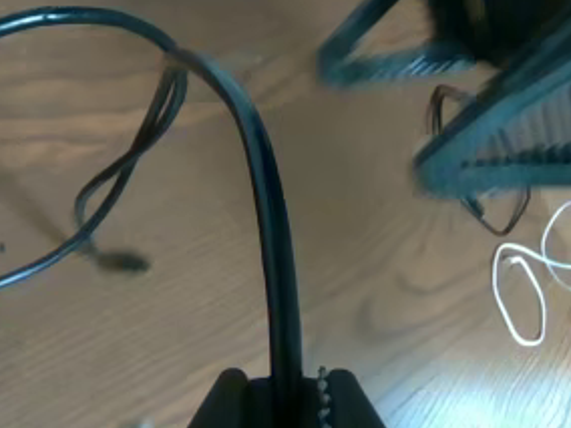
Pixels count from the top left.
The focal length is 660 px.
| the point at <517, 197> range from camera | 33.5 inches |
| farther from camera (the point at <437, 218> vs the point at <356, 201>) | the point at <437, 218> |
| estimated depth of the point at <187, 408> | 16.0 inches |
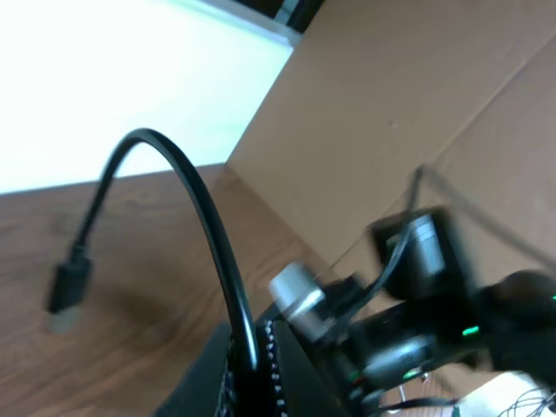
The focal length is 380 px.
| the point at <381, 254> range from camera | 12.2 inches |
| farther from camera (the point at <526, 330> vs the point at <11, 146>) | the point at <11, 146> |
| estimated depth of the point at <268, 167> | 39.5 inches |
